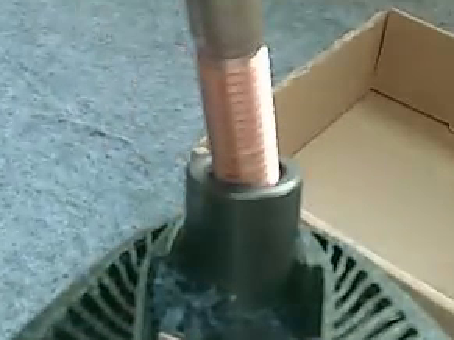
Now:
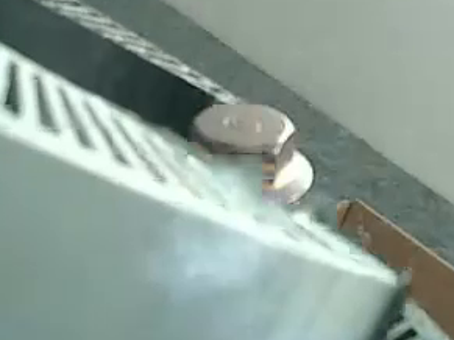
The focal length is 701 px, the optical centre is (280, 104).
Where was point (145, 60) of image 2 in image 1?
moved
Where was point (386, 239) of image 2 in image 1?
[429, 43]
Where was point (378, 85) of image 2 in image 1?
out of view
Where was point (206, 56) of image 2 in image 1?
out of view
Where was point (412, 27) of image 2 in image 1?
out of view
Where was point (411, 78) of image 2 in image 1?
out of view
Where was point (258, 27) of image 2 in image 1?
out of view
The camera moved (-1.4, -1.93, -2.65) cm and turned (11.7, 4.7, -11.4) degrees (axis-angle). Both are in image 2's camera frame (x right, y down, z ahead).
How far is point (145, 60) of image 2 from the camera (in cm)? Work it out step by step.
Same point in image 1: it moved, so can't triangulate
Estimated depth: about 12.5 cm
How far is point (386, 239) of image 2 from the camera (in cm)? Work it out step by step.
Same point in image 1: (429, 43)
Lens distortion: small
Corrected for the turn = (429, 43) rotated by (-11.7, -4.7, 11.4) degrees = (366, 211)
Disparity in y = 211 - 239 = -28 px
Pixels from centre = 211 - 104 = 107 px
Depth = (focal length * move down - pixels from centre * move ahead) / disparity = (701 * (-1.93) - 107 * (-2.65)) / (-28) = (-1352.93 - (-283.55)) / (-28) = -1069.38 / (-28) = 38.2 cm
